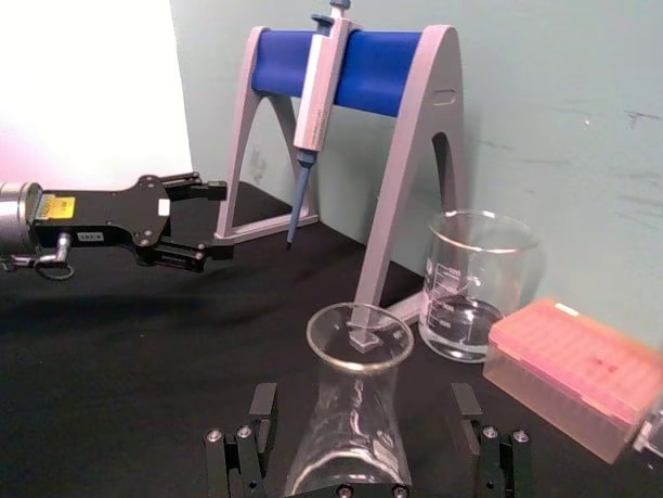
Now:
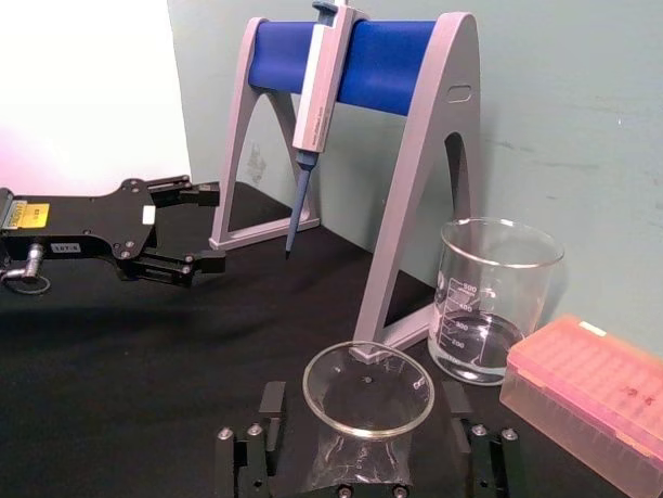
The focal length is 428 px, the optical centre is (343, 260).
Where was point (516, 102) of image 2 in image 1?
[497, 105]
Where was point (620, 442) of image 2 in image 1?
[586, 405]
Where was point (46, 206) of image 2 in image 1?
[72, 199]
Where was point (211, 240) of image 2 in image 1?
[216, 234]
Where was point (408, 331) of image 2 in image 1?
[401, 314]
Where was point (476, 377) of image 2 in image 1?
[462, 355]
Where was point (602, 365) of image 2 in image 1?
[573, 340]
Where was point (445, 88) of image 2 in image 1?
[431, 92]
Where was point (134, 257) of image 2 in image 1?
[153, 244]
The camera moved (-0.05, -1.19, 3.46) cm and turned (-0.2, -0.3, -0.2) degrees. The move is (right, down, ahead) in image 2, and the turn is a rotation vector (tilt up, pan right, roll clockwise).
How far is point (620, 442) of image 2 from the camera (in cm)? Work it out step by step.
Match in image 1: (586, 405)
Lens distortion: small
With the camera's turn undone = (586, 405) rotated by (0.2, 0.3, 0.2) degrees = (588, 405)
Disparity in y = 405 - 442 = -37 px
Pixels from centre = 405 - 260 = 145 px
Depth = (focal length * move down - pixels from centre * move ahead) / disparity = (428 * (-1.19) - 145 * 3.46) / (-37) = (-509.32 - 501.7) / (-37) = -1011.02 / (-37) = 27.3 cm
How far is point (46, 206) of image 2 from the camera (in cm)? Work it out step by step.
Match in image 1: (72, 199)
Lens distortion: small
With the camera's turn undone = (72, 199) rotated by (0.2, 0.3, 0.2) degrees = (75, 197)
Disparity in x = 75 - 46 = 29 px
Pixels from centre = 75 - 343 = -268 px
Depth = (focal length * move right - pixels from centre * move ahead) / disparity = (428 * (-0.05) - (-268) * 3.46) / 29 = (-21.4 - (-927.28)) / 29 = 905.88 / 29 = 31.2 cm
